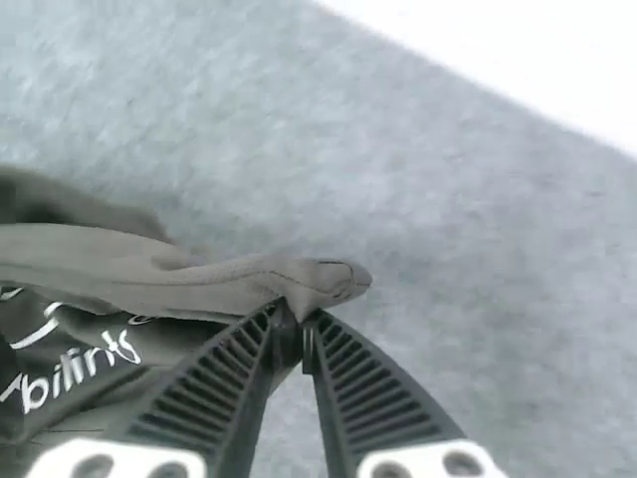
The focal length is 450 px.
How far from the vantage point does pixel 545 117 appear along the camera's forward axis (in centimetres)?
32.8

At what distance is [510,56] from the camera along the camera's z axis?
0.330 metres

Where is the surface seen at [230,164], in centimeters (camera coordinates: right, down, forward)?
(-6.3, -4.8, 28.7)

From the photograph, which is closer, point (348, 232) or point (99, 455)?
point (99, 455)

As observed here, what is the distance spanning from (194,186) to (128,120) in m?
0.059

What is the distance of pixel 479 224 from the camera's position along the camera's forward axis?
0.302 meters

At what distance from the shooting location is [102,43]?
292mm

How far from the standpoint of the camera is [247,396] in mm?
94

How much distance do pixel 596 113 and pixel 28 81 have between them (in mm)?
388

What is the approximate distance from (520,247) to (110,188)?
0.265 meters

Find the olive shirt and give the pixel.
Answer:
[149, 274]

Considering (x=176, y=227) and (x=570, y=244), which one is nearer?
(x=176, y=227)

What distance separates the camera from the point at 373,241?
29.0 cm

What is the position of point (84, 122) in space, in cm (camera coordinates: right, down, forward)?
(-15.1, -7.2, 27.9)

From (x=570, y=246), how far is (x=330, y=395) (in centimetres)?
27.1

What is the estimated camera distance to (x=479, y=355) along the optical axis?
0.927 feet

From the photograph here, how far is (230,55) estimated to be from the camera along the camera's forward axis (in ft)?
0.997

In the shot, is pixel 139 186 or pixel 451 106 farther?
pixel 451 106
